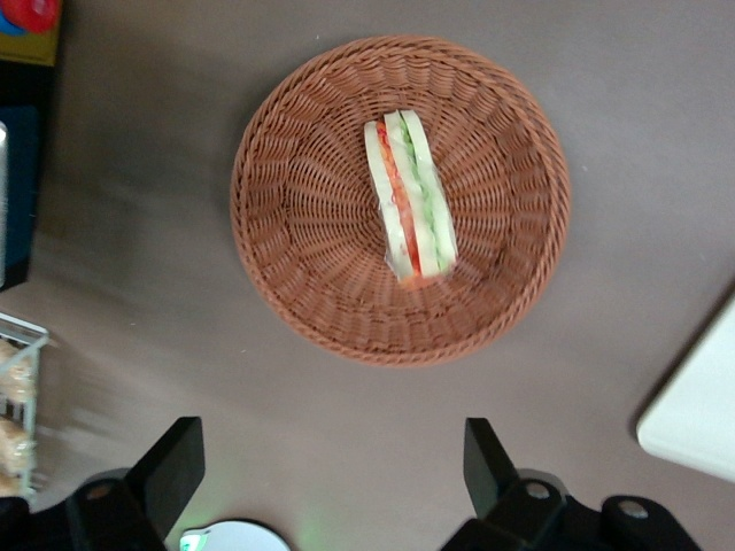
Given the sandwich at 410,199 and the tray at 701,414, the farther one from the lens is the tray.
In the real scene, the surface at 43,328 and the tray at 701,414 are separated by 30.5 in, point to point.
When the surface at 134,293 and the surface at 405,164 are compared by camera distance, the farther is the surface at 134,293.
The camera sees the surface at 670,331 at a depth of 18.2 in.
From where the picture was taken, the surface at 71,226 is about 19.0 in away.
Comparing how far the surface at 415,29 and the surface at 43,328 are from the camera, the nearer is the surface at 415,29.
